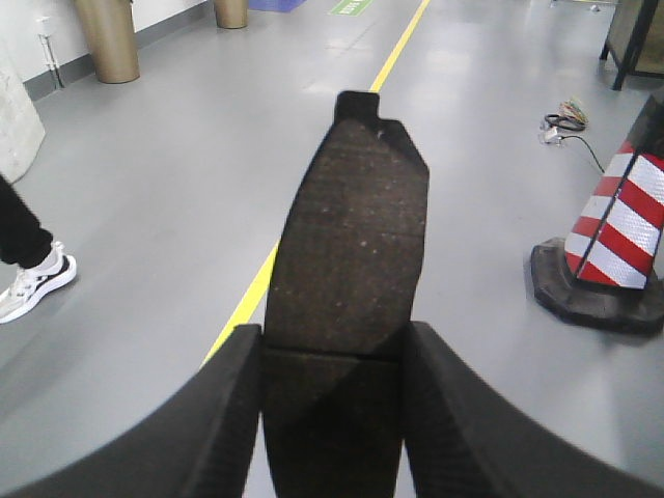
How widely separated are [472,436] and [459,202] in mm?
2030

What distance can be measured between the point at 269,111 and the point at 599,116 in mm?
1765

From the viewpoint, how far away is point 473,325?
1.503m

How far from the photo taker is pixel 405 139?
12.8 centimetres

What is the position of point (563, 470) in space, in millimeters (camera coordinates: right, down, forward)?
(30, 30, 66)

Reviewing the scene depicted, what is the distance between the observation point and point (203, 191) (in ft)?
6.764

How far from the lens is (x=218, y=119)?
8.613ft

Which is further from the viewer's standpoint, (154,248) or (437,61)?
(437,61)

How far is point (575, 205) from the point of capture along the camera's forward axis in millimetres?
2035

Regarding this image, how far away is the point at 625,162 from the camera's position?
4.475ft

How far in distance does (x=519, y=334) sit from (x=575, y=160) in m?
1.215

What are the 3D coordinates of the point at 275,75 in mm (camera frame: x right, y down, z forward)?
(-340, -977, 3183)

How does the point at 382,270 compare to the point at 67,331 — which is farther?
the point at 67,331

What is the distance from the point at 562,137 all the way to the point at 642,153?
126.7 centimetres

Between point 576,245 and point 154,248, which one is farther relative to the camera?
point 154,248

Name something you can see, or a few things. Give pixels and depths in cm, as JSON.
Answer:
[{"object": "brown bin", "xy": [107, 40], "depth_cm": 287.5}]

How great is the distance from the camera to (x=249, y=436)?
104mm

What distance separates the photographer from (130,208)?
6.397ft
